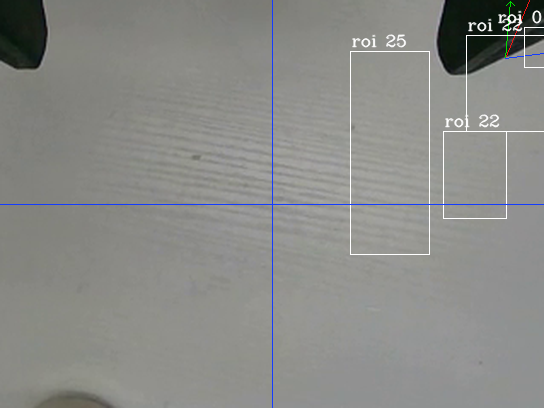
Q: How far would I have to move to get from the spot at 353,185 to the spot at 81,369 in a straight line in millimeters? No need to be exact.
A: 162 millimeters
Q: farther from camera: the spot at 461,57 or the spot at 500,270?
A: the spot at 500,270
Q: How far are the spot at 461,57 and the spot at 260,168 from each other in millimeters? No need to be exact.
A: 185 millimeters
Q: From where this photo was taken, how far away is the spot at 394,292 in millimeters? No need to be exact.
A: 328 millimeters
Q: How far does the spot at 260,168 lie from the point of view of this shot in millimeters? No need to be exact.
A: 318 millimeters
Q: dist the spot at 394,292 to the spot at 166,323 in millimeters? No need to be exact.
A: 111 millimeters
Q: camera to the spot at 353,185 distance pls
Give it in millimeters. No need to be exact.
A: 319 millimeters
